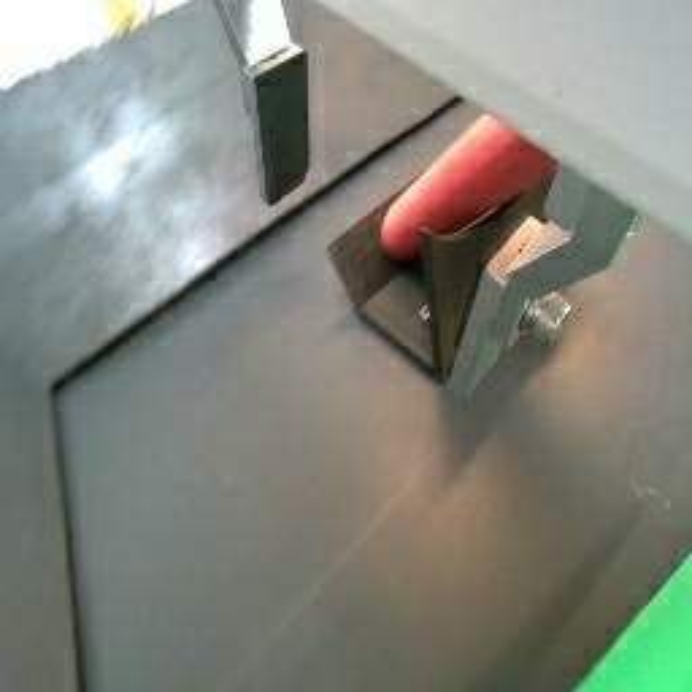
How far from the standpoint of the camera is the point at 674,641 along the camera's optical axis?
10.7cm

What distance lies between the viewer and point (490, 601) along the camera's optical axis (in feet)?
0.558

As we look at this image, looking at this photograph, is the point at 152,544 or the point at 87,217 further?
the point at 87,217

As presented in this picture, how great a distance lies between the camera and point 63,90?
376 millimetres

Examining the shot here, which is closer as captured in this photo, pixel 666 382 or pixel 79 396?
pixel 666 382

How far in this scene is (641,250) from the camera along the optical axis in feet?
0.877

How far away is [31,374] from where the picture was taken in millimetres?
331

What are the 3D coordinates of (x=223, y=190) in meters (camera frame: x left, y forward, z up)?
(0.107, 0.394, 0.111)

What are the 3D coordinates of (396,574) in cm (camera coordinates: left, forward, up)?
(-2.6, 18.6, -7.5)

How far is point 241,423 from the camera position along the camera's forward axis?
266 millimetres

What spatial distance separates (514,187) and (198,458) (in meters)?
0.208

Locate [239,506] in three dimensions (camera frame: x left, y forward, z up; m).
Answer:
(0.053, 0.229, -0.064)

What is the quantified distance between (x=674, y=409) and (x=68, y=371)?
15.84 inches

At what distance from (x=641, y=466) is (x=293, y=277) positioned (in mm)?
254

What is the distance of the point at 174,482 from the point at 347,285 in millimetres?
145

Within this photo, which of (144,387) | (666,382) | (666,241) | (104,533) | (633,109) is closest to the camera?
(633,109)

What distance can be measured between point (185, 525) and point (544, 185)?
24.5cm

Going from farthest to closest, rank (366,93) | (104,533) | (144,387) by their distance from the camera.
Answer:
(366,93)
(144,387)
(104,533)

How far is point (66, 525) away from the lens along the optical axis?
24.7 centimetres

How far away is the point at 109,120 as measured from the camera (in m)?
0.381

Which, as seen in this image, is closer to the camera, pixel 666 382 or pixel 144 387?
pixel 666 382

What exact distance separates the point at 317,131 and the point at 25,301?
0.933 feet

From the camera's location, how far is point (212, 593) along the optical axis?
0.665 feet
